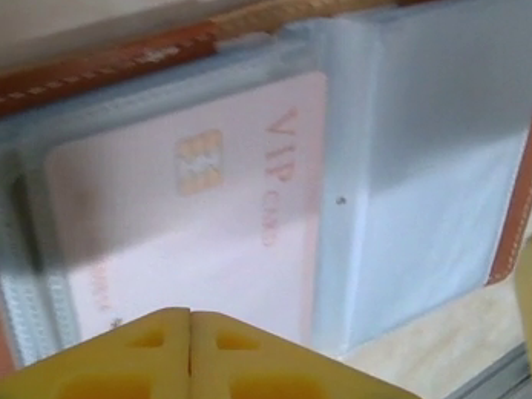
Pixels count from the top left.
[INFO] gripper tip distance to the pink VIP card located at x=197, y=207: 2.5 cm
